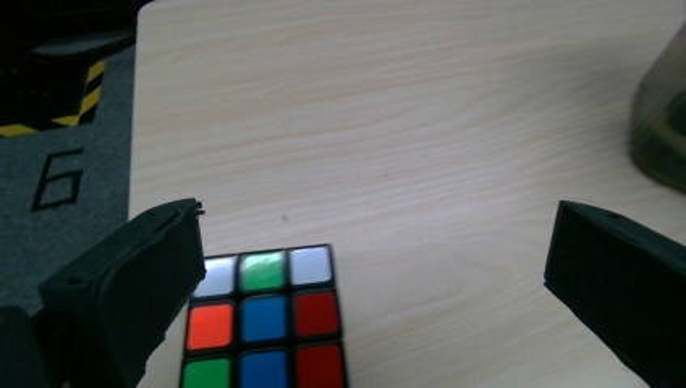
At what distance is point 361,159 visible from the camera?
245 mm

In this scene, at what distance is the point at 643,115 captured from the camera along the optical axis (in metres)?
0.255

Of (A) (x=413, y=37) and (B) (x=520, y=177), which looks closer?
(B) (x=520, y=177)

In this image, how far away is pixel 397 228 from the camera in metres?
0.214

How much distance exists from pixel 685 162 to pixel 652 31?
0.221 metres

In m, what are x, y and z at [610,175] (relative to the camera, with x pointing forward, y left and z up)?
(0.244, -0.187, 0.013)

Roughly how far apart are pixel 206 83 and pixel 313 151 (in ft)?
0.383

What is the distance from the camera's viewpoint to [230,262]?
0.137m

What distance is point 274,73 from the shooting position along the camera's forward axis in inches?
11.71

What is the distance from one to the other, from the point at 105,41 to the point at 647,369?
175.4 cm

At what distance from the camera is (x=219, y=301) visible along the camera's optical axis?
0.129 metres

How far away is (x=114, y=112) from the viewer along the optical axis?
1176 mm

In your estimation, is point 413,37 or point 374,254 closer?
point 374,254

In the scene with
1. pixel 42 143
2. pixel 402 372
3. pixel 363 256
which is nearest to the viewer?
pixel 402 372

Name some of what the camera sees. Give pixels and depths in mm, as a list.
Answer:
- cube [264,319]: 125 mm

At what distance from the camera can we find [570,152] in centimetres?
25.5

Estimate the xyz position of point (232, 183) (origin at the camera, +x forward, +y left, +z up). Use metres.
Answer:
(0.230, 0.073, 0.007)

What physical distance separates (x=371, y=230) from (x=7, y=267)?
3.522 ft
